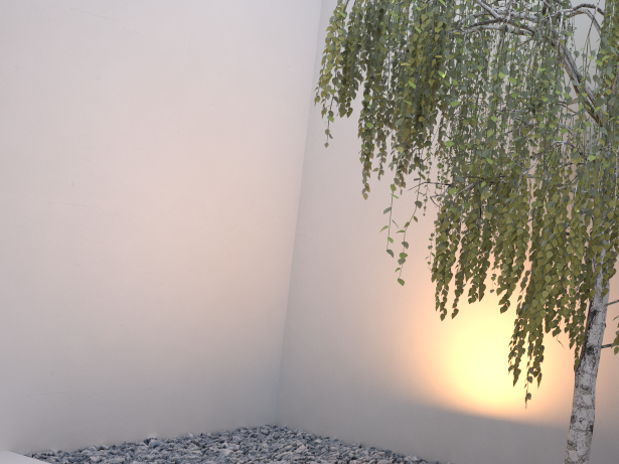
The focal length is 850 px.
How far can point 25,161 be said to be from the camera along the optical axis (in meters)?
4.41

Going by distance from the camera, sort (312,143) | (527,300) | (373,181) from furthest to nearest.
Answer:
(312,143)
(373,181)
(527,300)

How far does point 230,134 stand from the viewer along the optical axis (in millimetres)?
5126

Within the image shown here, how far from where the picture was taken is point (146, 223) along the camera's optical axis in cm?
481

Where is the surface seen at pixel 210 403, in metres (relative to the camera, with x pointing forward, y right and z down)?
(5.12, -0.51, 0.95)

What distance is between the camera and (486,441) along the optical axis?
14.2ft

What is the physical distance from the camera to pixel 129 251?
476 cm

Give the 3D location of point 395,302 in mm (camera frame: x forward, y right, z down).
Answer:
(4859, 451, 388)

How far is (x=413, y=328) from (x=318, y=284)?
0.76 meters

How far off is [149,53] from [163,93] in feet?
0.64

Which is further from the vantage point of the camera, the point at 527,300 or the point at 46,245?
the point at 46,245

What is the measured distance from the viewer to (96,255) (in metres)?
4.64

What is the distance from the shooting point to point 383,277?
194 inches

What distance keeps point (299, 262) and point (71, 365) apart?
1.37 m

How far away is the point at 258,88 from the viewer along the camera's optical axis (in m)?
5.23

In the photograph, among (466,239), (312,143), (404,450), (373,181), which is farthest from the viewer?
(312,143)

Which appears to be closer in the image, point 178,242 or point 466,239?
point 466,239

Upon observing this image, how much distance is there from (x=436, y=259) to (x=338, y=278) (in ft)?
7.53

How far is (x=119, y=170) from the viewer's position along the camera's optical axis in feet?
15.4

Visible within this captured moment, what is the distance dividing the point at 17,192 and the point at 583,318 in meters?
2.76

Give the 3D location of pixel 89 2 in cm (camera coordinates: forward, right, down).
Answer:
(457, -95, -103)

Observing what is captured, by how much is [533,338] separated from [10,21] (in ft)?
9.48

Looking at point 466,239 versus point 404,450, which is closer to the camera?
point 466,239
